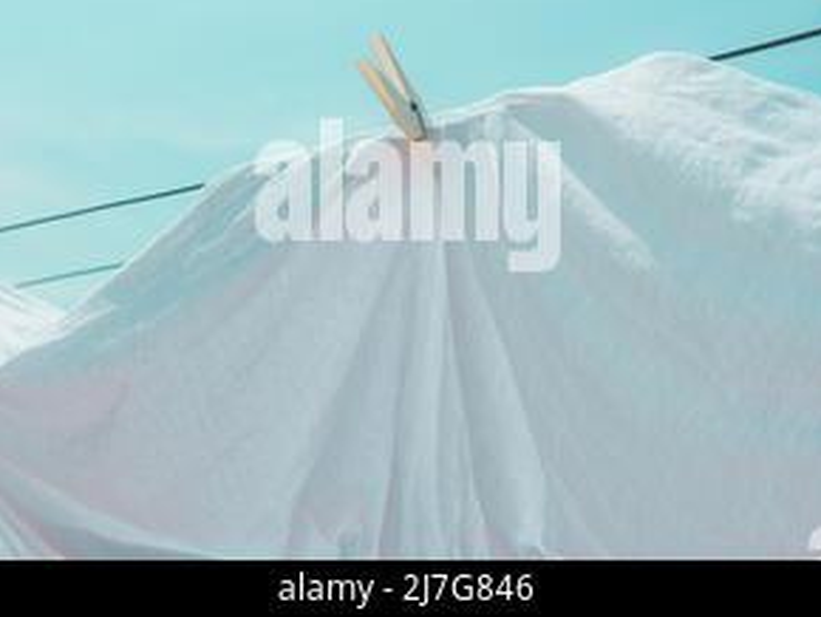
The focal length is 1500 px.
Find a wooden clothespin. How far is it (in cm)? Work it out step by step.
Pixel: (394, 89)
Opposite edges: (372, 41), (420, 140)
Apparent span = sqrt((420 - 372)^2 + (140 - 41)^2) = 110 px
Physical span ≈ 6.7 cm
Depth = focal length * physical span / apparent span = 1500 * 6.7 / 110 = 91.4 cm
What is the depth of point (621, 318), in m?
0.84
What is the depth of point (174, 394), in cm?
92.9
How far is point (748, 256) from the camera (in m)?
0.81
